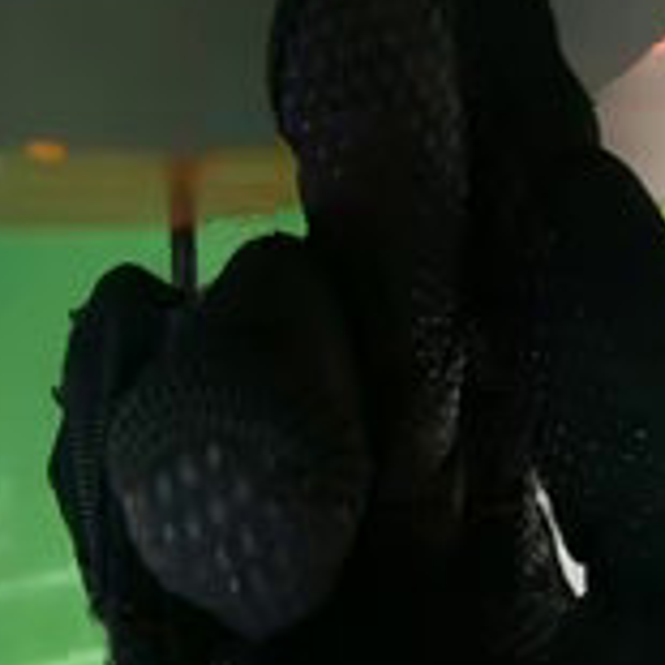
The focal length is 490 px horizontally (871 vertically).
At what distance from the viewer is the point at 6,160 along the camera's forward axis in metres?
0.277

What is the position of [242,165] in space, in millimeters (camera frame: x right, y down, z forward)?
(-58, -61, 315)

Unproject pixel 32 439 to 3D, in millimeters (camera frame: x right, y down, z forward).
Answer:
(-694, 139, 1139)

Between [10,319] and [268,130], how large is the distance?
1.113 metres

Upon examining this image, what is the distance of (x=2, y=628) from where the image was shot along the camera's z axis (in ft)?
3.662

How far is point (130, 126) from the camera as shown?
0.257 metres

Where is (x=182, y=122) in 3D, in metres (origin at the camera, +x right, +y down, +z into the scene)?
(-0.080, -0.063, 0.260)

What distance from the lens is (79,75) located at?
216mm

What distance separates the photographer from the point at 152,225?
1.359 ft

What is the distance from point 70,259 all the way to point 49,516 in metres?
0.341

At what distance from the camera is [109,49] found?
0.670 ft

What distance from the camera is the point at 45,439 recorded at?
3.757 ft

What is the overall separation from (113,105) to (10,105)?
45 mm

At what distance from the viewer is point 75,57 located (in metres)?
0.207

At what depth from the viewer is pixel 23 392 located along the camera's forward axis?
113.7 centimetres
